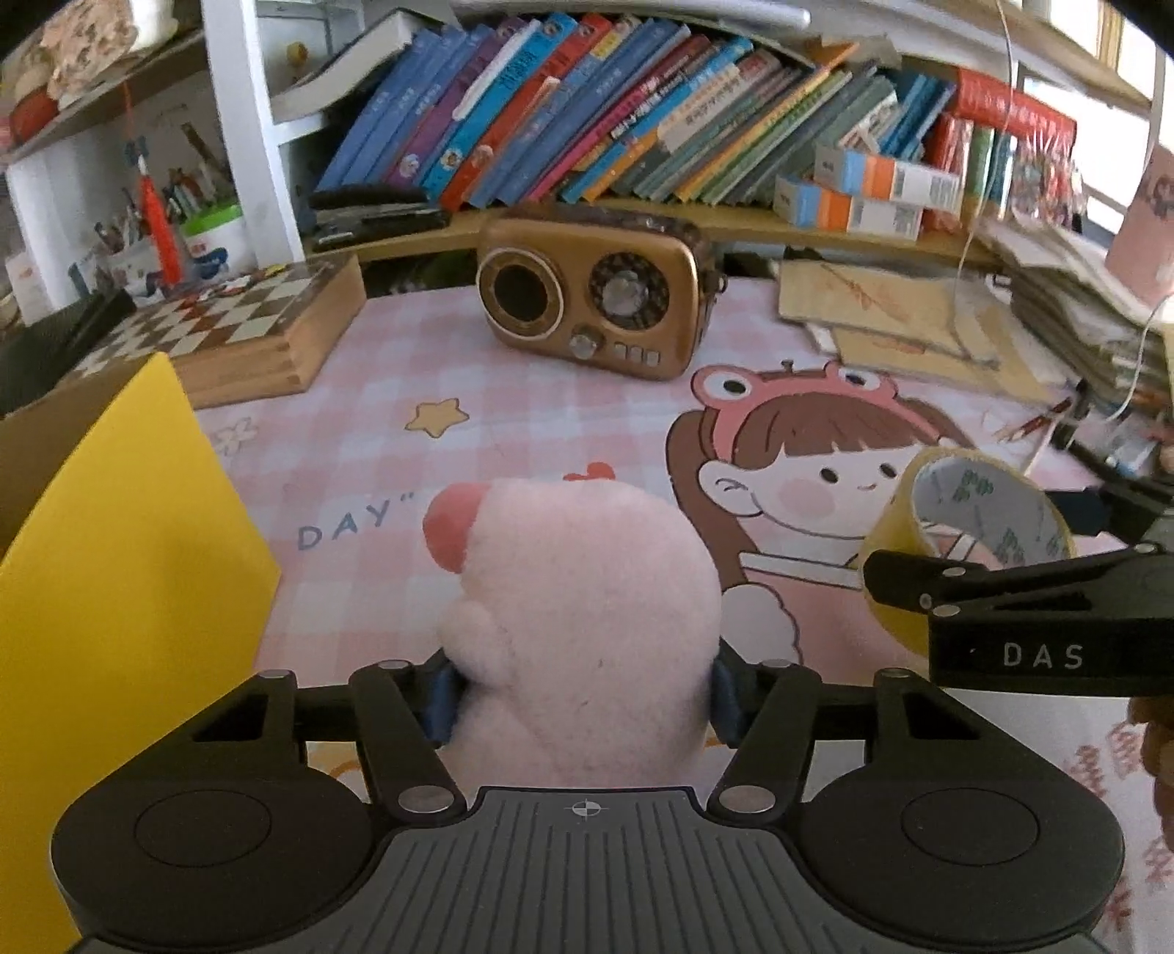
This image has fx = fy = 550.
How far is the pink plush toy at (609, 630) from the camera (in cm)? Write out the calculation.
Actual size ≈ 6.0 cm
Edges: (440, 642), (719, 623)
Size in the image = sqrt((719 - 440)^2 + (642 - 623)^2) = 280 px
Distance = focal length * actual size / size in the image = 550 * 6.0 / 280 = 11.8 cm
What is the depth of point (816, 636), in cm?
19.1
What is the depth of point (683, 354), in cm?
28.7
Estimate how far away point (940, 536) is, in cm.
21.5
